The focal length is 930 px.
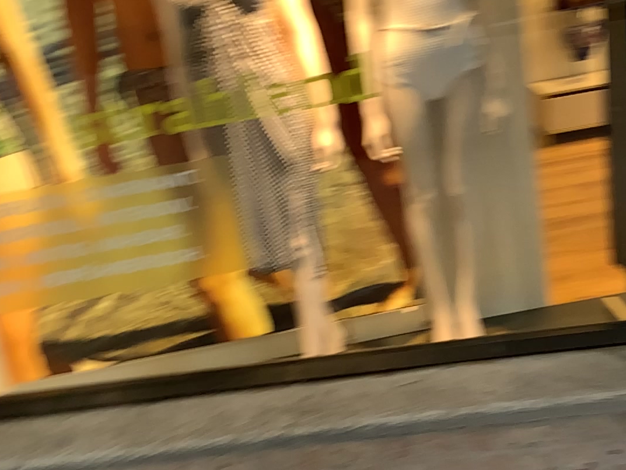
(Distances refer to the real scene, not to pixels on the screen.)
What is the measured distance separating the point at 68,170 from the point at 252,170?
66cm

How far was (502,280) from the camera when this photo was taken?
442 cm

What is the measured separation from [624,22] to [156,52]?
1.40 metres

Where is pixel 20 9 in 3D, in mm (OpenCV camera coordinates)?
(-907, -702, 2906)

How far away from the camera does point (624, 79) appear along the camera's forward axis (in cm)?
276

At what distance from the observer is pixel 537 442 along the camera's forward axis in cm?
238

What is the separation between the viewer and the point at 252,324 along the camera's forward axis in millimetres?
2891

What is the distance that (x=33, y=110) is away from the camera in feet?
9.05

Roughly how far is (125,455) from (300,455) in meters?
0.45

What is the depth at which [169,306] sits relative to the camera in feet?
10.8

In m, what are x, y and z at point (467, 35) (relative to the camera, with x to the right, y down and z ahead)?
(0.51, -0.67, 3.06)

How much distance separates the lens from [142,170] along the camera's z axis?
8.59 ft

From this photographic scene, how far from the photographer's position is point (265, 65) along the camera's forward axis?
9.48ft

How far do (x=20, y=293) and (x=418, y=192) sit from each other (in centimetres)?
133

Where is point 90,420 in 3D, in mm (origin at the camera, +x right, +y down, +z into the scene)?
(-591, 493, 2533)

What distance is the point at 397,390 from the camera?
256 cm
